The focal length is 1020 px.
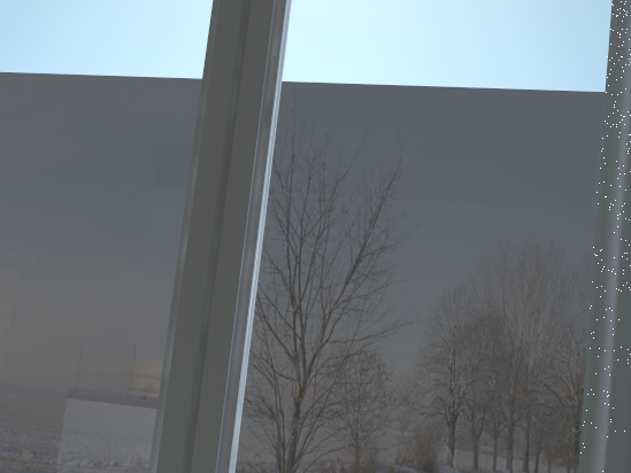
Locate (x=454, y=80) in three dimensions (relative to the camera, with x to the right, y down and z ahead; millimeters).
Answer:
(357, -400, 2597)

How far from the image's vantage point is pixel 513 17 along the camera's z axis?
259 centimetres

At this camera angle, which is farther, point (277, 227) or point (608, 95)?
point (277, 227)

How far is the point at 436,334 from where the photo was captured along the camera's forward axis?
2.49m

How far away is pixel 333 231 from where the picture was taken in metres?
2.60

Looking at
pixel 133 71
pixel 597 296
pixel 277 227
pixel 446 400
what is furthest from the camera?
pixel 133 71

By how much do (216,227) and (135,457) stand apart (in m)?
0.62

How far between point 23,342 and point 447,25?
141 cm

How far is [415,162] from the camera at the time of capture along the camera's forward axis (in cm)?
258

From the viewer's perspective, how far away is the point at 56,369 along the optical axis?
2.71 meters

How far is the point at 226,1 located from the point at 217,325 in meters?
0.88

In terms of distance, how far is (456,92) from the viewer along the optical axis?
2590mm

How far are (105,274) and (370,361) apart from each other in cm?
75

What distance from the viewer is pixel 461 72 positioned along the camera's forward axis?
102 inches

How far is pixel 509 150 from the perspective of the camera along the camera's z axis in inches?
99.7

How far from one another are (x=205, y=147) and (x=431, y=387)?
2.81ft

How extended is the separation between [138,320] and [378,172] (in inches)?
29.1

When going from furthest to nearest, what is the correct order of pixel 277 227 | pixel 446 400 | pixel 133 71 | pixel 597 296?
pixel 133 71, pixel 277 227, pixel 446 400, pixel 597 296

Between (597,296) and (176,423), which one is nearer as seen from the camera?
(597,296)

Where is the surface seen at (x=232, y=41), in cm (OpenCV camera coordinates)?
(-22, -53, 272)

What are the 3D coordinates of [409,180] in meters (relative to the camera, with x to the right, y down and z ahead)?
(0.24, -0.14, 2.58)

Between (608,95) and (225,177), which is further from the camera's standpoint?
(225,177)

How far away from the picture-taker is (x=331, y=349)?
2.55 m
